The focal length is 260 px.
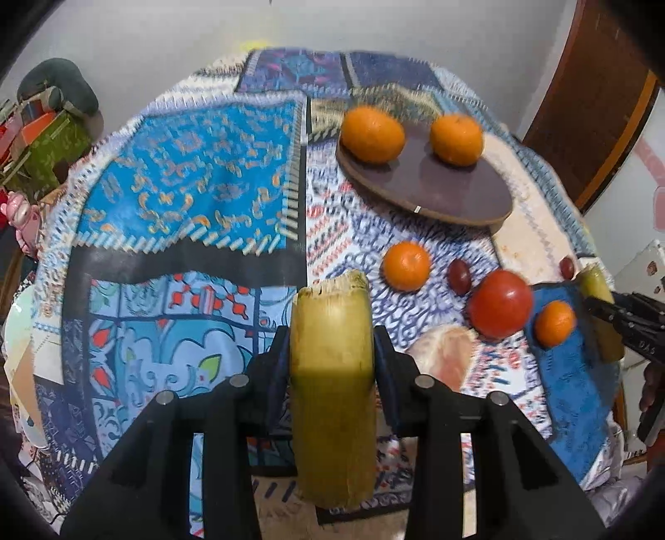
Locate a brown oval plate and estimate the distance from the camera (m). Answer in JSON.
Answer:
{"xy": [449, 195], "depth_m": 0.223}

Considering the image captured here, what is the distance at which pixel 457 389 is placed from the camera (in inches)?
5.05

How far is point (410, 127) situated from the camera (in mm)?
279

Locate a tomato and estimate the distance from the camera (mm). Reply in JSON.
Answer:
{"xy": [501, 303], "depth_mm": 135}

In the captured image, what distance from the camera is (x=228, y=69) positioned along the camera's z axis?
32.9 centimetres

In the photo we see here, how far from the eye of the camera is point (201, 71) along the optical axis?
309 millimetres

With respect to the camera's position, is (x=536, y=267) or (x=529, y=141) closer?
(x=536, y=267)

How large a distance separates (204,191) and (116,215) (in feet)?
0.286

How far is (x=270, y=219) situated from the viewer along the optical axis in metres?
0.193

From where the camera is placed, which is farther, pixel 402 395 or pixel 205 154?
pixel 205 154

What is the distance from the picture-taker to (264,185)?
0.697 ft

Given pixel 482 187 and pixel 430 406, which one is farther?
pixel 482 187

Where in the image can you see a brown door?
(589, 96)

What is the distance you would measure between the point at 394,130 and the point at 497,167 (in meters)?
0.184

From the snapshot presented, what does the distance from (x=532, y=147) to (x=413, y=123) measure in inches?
82.26

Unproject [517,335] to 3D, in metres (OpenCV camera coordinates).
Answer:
(0.143, 0.053, 0.156)

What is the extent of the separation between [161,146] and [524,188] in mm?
447

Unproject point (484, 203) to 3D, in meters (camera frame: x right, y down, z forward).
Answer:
(0.151, -0.064, 0.218)

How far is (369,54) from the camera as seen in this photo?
45.4 centimetres

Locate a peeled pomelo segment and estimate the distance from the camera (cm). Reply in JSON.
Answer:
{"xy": [442, 357], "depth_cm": 13.1}

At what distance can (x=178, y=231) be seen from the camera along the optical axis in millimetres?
167
